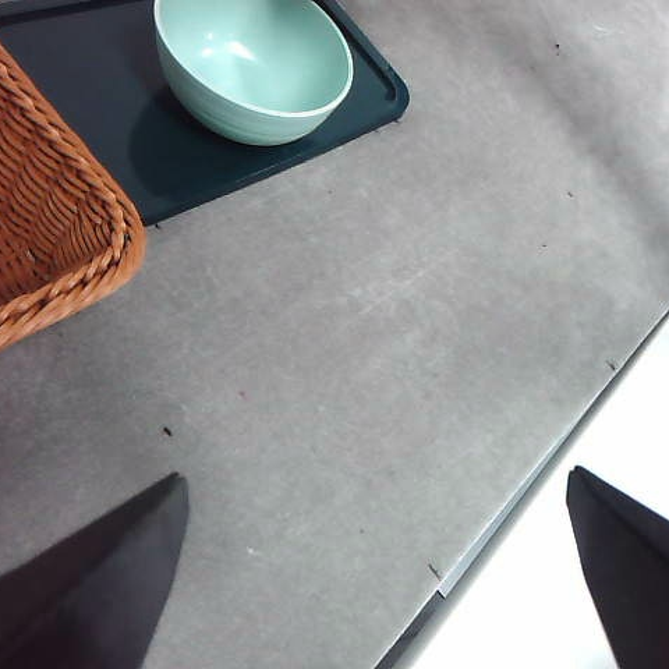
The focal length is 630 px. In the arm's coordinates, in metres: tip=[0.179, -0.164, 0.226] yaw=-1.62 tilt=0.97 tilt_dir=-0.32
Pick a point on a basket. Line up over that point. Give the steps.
Basket: at (21, 209)
Going straight down, the gripper lands at: (217, 630)
Offset right in the picture: about -0.125 m
Offset up in the picture: about 0.177 m
Picture right, in the arm's axes = (cos(yaw), sin(yaw)) = (cos(-1.62), sin(-1.62)) = (-0.049, -0.999)
Picture up, in the arm's axes = (-sin(yaw), cos(yaw)) = (0.999, -0.049)
Move = offset right * picture right + offset up * picture up = -0.125 * (-0.049, -0.999) + 0.177 * (0.999, -0.049) = (0.183, 0.116) m
Target = tip + move = (0.179, -0.164) + (0.183, 0.116) = (0.362, -0.048) m
Distance to move = sqrt(0.183^2 + 0.116^2) = 0.217 m
Lined up already (within 0.02 m)? 0.217 >= 0.02, so no
